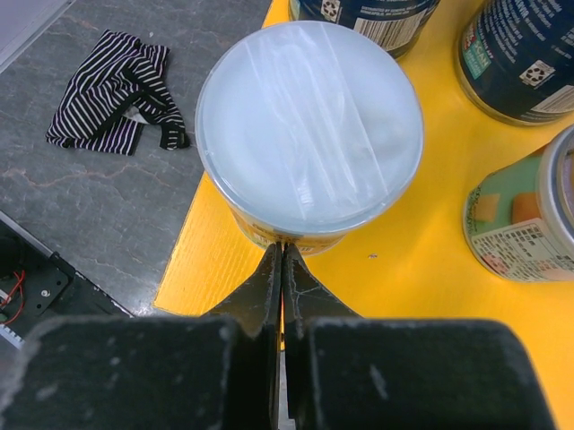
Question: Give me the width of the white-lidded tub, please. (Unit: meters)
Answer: about 0.071 metres

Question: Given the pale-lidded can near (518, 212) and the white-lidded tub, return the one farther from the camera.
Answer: the pale-lidded can

